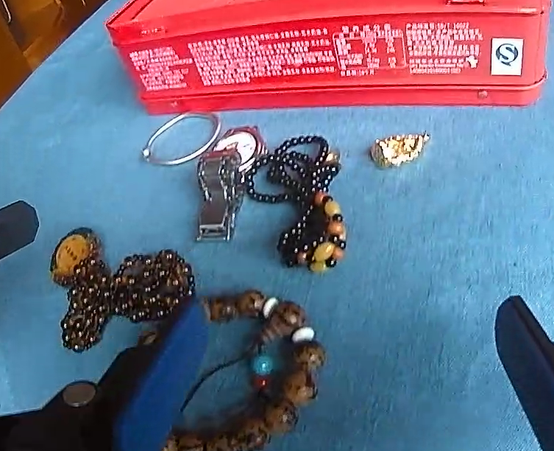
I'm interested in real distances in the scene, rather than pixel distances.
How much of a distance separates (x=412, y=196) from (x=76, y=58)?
38.5cm

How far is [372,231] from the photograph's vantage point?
0.18 m

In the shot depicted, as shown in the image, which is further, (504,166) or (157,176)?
(157,176)

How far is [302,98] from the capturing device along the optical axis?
0.24 m

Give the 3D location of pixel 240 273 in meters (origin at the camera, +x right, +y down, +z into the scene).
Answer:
(-0.015, 0.020, 0.187)

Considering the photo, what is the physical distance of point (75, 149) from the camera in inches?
11.50

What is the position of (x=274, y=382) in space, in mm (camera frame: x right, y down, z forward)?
(-2, 54, 150)

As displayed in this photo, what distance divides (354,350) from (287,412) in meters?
0.03

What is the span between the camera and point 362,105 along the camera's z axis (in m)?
0.23

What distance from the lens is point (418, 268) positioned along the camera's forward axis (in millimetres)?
163

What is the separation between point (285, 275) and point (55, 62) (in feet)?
1.31

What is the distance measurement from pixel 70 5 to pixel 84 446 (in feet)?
7.52

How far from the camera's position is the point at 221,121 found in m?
0.26

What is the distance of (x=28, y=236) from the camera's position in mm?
179

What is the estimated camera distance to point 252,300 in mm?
166

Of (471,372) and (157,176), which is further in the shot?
(157,176)

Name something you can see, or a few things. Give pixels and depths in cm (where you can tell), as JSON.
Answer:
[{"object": "metal watch", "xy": [224, 186], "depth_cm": 20.3}, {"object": "silver bangle", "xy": [182, 140]}, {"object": "open red tin box", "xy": [349, 60], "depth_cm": 21.1}, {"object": "brown bead bracelet", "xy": [269, 369]}]

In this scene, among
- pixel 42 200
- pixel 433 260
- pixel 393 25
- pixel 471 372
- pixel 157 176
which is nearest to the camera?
pixel 471 372
